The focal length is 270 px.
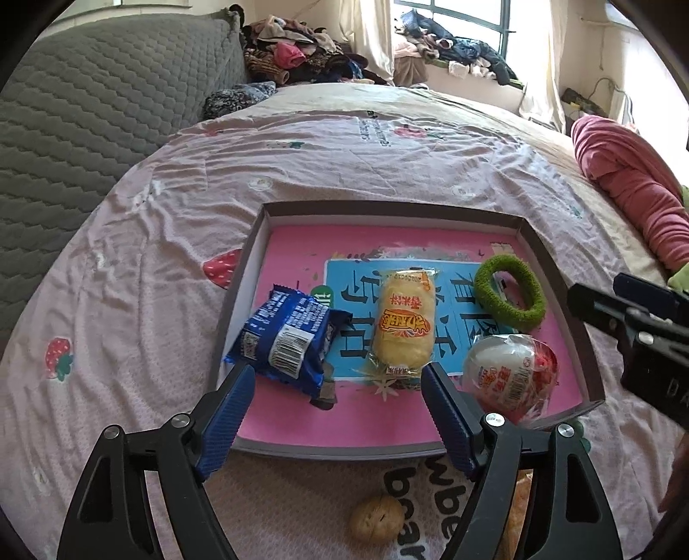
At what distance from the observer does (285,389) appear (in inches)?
6.87

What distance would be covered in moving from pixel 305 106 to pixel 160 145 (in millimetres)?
472

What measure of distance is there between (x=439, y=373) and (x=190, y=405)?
0.175m

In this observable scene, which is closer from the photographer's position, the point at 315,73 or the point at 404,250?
the point at 404,250

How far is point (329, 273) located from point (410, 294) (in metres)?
0.081

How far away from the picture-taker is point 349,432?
158mm

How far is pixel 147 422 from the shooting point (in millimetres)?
148

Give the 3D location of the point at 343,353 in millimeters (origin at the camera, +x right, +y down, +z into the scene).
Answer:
(2, 43, 192)

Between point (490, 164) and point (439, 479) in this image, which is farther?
point (490, 164)

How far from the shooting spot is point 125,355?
7.12 inches

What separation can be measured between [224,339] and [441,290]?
18.3 centimetres

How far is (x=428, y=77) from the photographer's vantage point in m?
1.721

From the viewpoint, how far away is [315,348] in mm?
169

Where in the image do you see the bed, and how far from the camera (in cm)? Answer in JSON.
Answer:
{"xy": [151, 241], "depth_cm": 27.2}

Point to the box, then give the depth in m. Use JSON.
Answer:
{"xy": [387, 211], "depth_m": 0.266}

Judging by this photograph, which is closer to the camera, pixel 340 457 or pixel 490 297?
pixel 340 457

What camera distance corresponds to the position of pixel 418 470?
0.470ft

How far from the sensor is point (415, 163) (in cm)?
35.9

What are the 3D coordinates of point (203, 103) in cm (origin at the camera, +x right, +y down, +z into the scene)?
(-52.6, -73.2, 71.6)
